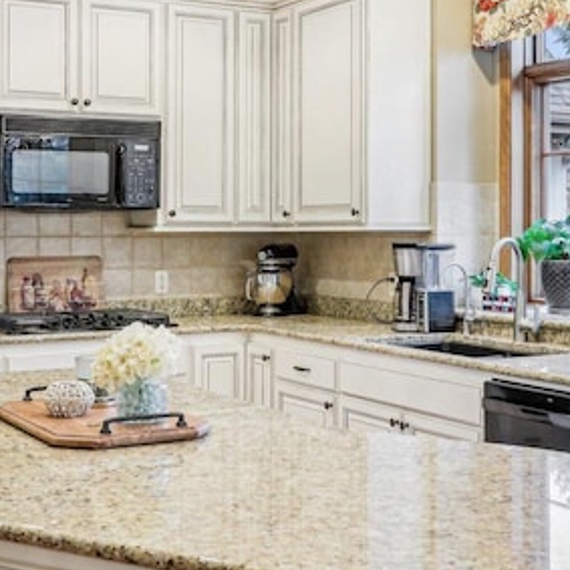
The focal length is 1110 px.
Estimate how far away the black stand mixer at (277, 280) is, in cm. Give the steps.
Endpoints: (274, 243), (274, 316)
True span: about 34.9 cm
Span in pixels = 316 - 243 = 73 px
Depth = focal length * true span / span in pixels = 1110 * 34.9 / 73 = 530.7 cm
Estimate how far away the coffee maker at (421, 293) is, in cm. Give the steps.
Endpoints: (424, 243), (425, 332)
True span: about 36.0 cm
Span in pixels = sqrt((425 - 424)^2 + (332 - 243)^2) = 89 px
Depth = focal length * true span / span in pixels = 1110 * 36.0 / 89 = 449.0 cm
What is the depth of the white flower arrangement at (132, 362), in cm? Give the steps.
Endpoints: (94, 354), (181, 354)
True span: about 17.9 cm
Span in pixels = 181 - 94 = 87 px
Depth = focal length * true span / span in pixels = 1110 * 17.9 / 87 = 228.4 cm
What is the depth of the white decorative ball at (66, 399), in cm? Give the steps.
Endpoints: (43, 398), (95, 398)
True span: about 11.5 cm
Span in pixels = 95 - 43 = 52 px
Depth = focal length * true span / span in pixels = 1110 * 11.5 / 52 = 245.5 cm
